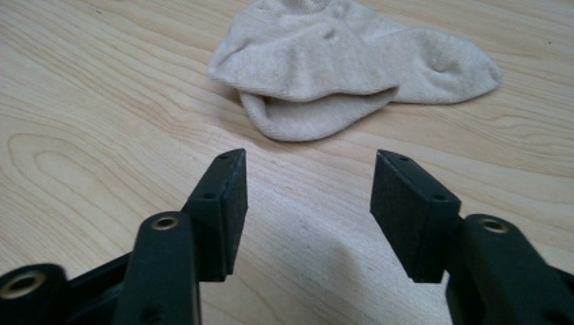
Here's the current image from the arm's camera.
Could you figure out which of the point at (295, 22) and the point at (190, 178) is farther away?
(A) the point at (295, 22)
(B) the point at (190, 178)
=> (A) the point at (295, 22)
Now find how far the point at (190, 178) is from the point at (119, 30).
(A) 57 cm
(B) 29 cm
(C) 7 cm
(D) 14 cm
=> (D) 14 cm
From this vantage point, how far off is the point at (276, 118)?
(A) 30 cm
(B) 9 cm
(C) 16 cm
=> (C) 16 cm
